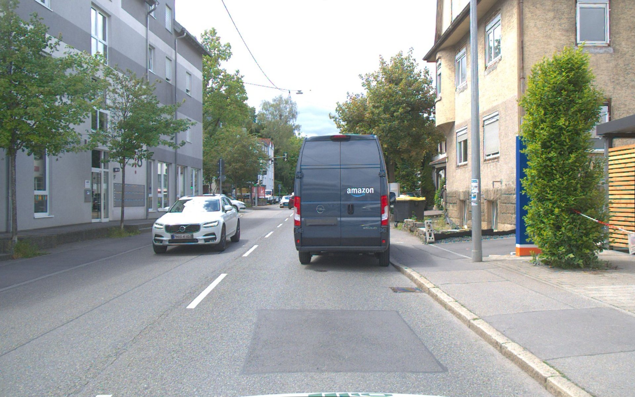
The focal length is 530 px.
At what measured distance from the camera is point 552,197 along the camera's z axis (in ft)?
31.6

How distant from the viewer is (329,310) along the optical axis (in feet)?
24.0

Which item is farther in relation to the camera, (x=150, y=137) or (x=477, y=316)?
(x=150, y=137)

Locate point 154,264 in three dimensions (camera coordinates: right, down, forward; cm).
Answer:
(-390, 154, 1240)

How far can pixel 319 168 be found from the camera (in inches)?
434

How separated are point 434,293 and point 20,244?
35.9 ft

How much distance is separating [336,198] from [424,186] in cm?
3559

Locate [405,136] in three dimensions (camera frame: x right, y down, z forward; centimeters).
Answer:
(477, -324, 3079)

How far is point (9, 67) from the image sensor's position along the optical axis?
44.7ft

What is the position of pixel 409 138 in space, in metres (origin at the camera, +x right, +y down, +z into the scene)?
(5.08, -3.19, 31.36)

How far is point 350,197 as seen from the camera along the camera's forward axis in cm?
1091

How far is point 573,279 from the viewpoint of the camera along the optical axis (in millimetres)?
8370

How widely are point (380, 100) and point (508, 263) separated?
2028 cm

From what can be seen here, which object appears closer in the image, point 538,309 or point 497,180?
point 538,309

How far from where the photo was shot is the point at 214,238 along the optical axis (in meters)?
14.4

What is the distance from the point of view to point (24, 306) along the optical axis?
26.3ft

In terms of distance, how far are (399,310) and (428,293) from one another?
1460 mm

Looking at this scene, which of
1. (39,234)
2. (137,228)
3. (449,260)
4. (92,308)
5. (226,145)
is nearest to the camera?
(92,308)

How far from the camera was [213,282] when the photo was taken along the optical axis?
9.35 m

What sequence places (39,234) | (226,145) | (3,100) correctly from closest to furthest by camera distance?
1. (3,100)
2. (39,234)
3. (226,145)

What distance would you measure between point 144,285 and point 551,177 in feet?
24.6

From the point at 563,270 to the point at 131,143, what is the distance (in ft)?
53.3

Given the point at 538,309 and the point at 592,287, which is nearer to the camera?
the point at 538,309
